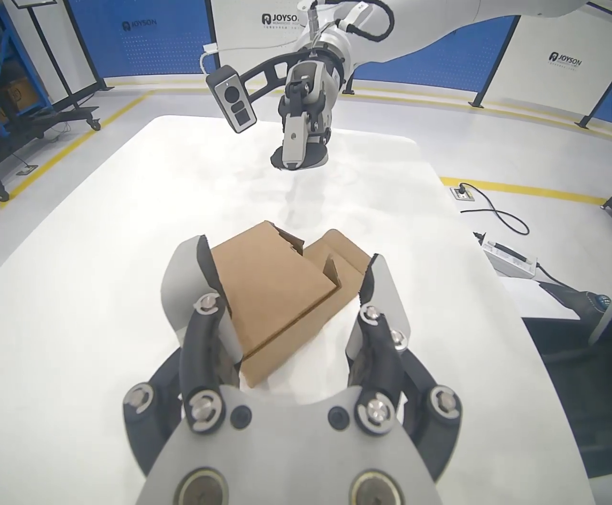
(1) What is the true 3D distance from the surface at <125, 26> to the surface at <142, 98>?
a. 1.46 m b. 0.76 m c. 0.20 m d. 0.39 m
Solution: b
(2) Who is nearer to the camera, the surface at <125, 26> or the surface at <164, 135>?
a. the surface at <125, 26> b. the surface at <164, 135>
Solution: b
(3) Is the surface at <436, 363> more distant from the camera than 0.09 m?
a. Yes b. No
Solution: a
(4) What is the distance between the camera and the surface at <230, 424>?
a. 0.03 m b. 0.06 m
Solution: b
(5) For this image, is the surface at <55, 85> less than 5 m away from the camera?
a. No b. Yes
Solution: b
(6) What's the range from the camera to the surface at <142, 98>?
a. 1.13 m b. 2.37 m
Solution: b
